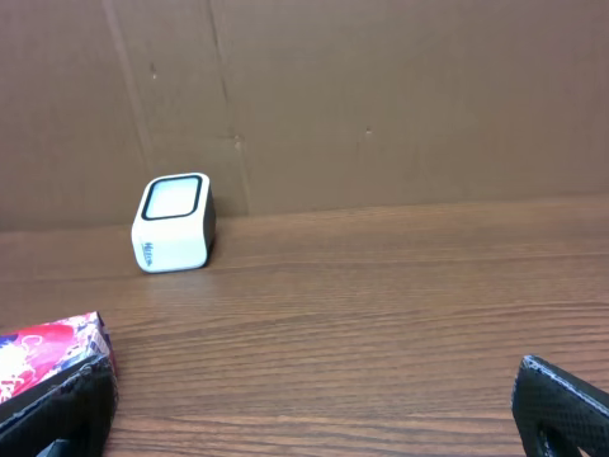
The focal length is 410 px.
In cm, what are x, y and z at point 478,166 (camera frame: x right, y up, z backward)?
(25.5, 9.0, -59.4)

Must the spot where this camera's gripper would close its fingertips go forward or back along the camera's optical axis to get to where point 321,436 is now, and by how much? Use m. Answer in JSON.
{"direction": "forward", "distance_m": 0.193}

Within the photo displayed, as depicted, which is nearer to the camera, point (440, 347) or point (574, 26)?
point (440, 347)

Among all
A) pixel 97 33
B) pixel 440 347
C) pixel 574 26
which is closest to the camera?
pixel 440 347

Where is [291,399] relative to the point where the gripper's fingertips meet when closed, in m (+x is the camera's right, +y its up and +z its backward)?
(-0.012, -0.098, -0.225)

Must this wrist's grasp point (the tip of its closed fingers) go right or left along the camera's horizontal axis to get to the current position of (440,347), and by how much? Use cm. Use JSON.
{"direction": "right", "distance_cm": 11.6}

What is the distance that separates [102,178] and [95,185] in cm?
2.0

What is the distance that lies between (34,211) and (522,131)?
2.561 feet

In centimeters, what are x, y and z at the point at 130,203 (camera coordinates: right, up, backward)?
(-28.5, 4.1, -67.7)

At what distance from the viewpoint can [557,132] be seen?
0.56m

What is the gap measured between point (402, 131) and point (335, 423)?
16.36 inches

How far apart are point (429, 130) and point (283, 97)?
0.21 metres

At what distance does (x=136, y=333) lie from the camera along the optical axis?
0.42 m

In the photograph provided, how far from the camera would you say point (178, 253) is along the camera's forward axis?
50.8cm

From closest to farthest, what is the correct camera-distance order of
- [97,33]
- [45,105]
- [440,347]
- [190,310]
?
1. [440,347]
2. [190,310]
3. [97,33]
4. [45,105]

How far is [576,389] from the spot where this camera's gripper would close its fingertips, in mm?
53

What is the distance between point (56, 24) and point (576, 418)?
0.70 metres

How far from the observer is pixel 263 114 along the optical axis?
0.59 metres

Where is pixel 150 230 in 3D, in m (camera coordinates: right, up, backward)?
(-0.186, -0.002, -0.500)

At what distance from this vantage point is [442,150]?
58.8 cm

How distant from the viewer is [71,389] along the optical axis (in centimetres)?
8.0

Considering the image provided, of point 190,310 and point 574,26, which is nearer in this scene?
point 190,310

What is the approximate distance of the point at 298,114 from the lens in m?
0.59

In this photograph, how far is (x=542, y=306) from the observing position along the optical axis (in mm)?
381

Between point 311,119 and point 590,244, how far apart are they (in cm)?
38.5

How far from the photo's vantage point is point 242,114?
23.33 inches

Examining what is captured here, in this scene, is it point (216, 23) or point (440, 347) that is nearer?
point (440, 347)
